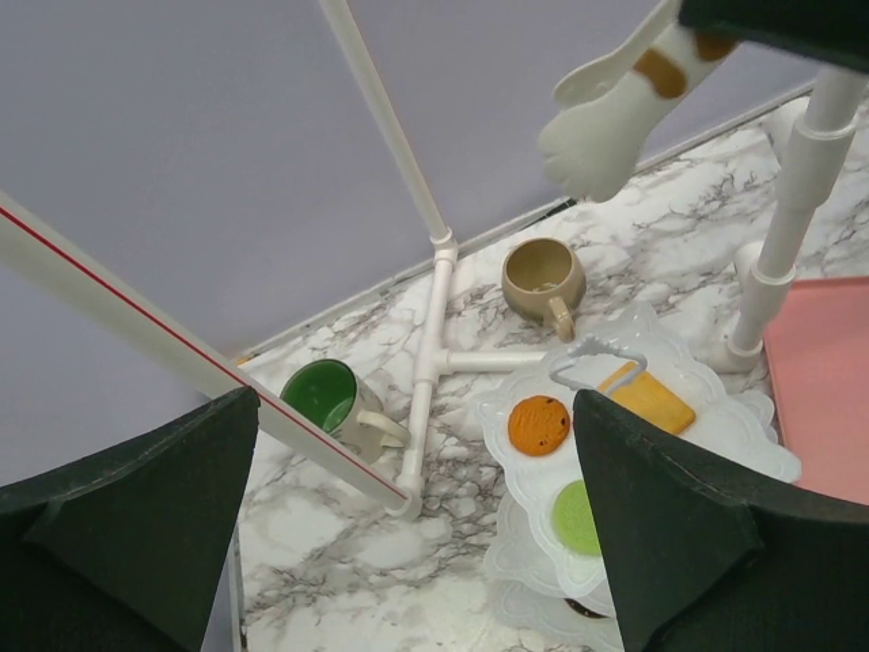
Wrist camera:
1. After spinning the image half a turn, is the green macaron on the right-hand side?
no
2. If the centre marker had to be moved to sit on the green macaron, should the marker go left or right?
right
